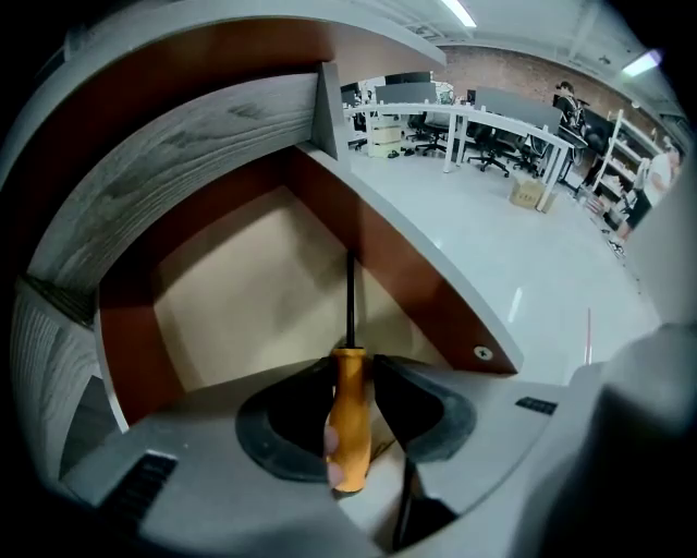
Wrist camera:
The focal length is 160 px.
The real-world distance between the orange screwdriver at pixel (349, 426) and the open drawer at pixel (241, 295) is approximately 11.7 cm.
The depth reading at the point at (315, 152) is 9.8 cm.
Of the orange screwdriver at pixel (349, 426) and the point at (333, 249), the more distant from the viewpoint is the point at (333, 249).
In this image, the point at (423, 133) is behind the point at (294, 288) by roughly 257.2 cm.
